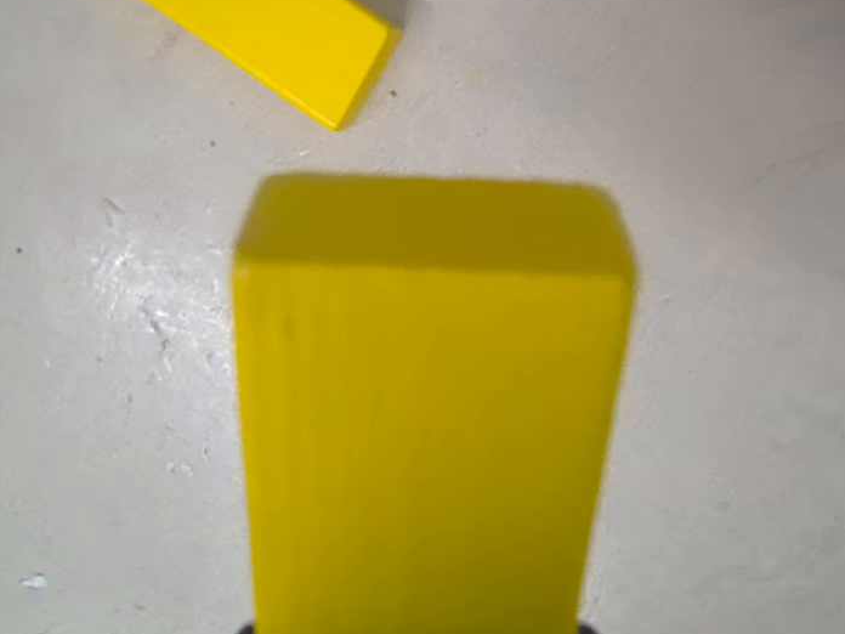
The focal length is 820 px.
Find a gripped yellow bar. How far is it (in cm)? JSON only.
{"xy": [430, 303], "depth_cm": 6.2}
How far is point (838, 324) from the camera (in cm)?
21.0
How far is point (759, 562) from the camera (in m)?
0.223
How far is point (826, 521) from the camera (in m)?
0.218
